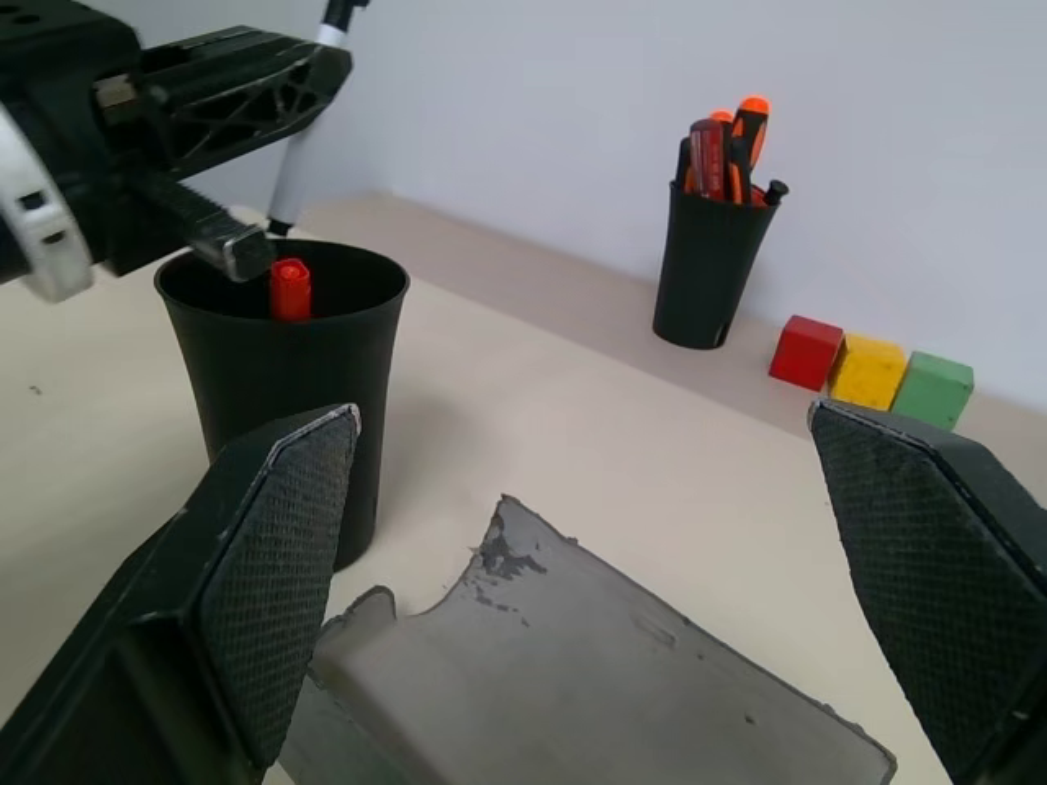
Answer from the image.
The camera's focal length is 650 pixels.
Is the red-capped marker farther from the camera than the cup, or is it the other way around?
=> cup
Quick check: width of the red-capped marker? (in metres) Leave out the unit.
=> 0.011
